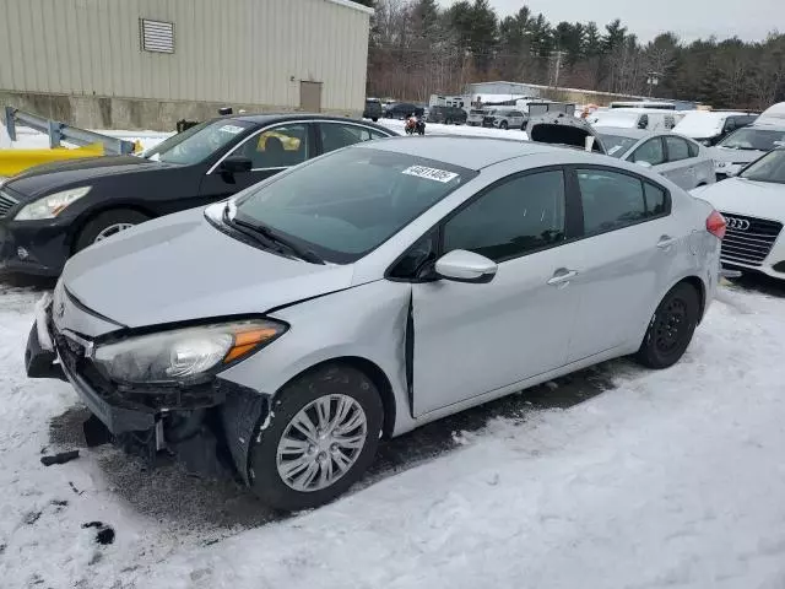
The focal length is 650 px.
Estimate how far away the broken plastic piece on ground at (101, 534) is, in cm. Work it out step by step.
Opposite edges: (90, 521), (111, 543)
Physical size ≈ 12.3 cm
Size in pixels = sqrt((111 - 90)^2 + (543 - 521)^2) = 30 px
Distance from the camera = focal length * physical size / size in pixels = 650 * 12.3 / 30 = 266.5 cm
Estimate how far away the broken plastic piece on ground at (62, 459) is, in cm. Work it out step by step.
Opposite edges: (40, 461), (79, 454)
Physical size ≈ 18.4 cm
Size in pixels = sqrt((79 - 40)^2 + (461 - 454)^2) = 40 px
Distance from the camera = focal length * physical size / size in pixels = 650 * 18.4 / 40 = 299.0 cm
